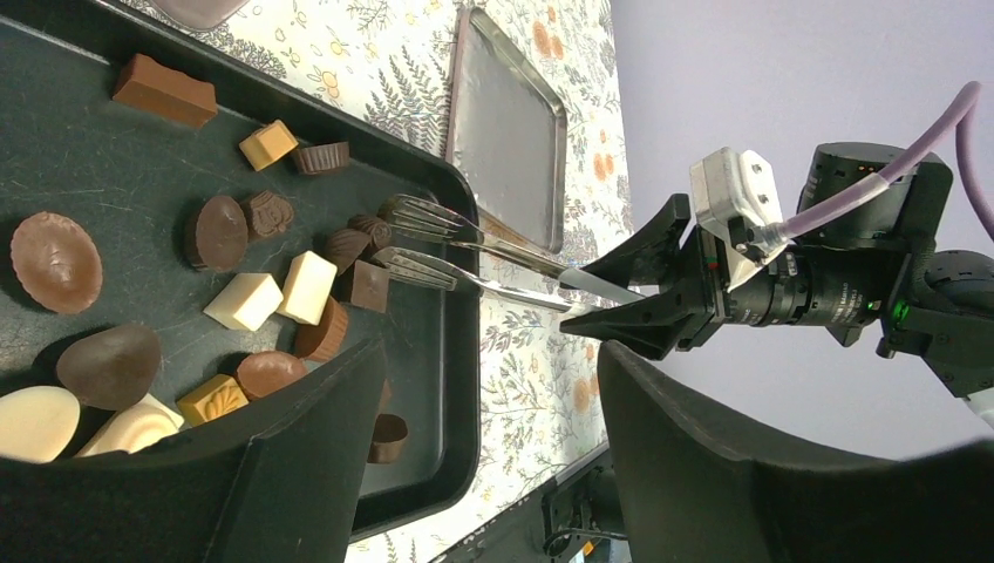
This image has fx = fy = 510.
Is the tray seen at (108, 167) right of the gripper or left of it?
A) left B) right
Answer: A
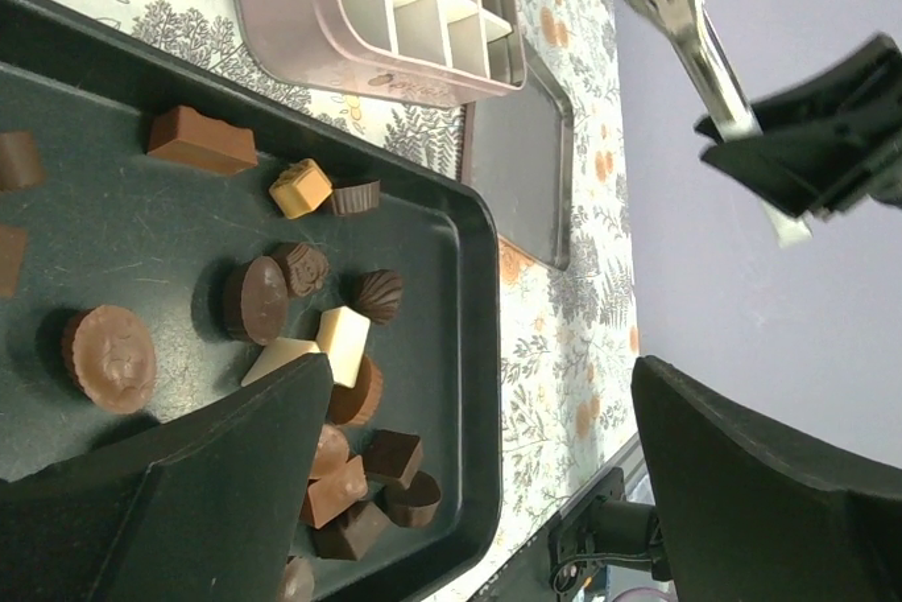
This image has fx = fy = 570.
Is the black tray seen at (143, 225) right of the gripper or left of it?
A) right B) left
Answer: B
